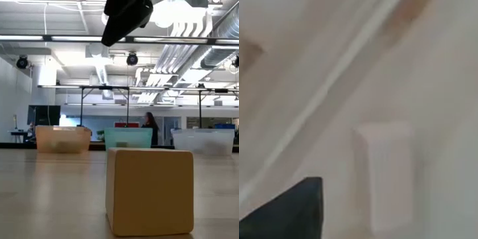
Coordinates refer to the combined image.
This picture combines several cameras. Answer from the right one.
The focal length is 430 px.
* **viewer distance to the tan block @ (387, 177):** 282 millimetres
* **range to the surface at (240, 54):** 239 millimetres
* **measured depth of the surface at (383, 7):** 258 millimetres
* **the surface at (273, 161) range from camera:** 258 millimetres
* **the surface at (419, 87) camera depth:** 276 millimetres
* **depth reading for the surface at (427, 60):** 273 millimetres
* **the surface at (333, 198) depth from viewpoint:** 274 millimetres
